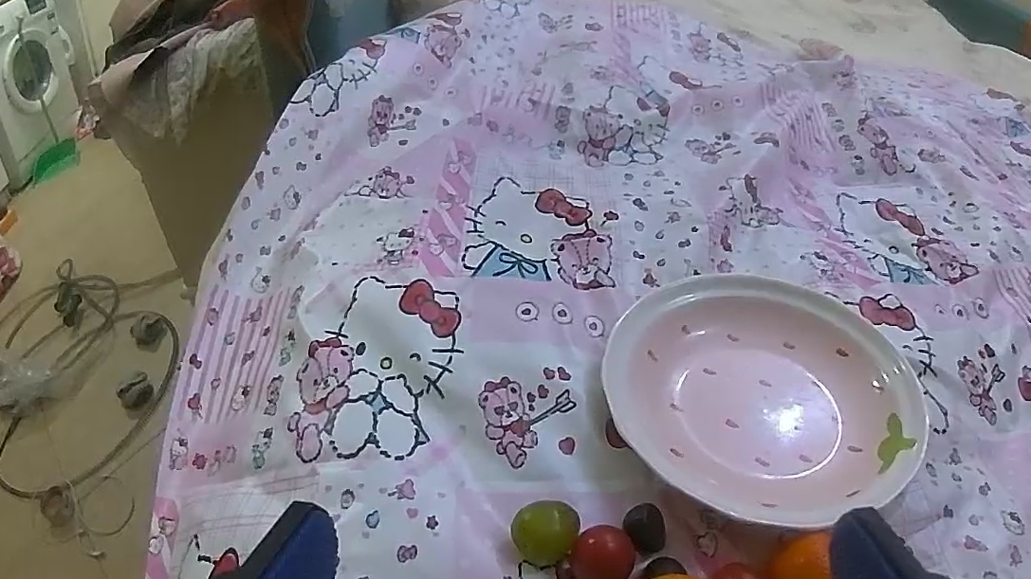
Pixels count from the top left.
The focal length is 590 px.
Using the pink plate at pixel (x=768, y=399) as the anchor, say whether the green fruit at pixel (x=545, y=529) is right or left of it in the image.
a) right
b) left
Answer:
b
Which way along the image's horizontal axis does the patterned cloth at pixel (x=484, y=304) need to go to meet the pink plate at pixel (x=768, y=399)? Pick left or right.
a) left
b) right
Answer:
b
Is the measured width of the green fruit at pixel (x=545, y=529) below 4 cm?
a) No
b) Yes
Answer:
b
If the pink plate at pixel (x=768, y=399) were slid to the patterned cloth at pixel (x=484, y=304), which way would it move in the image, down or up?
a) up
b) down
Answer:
a
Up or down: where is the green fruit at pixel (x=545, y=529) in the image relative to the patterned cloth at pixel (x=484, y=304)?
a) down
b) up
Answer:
a
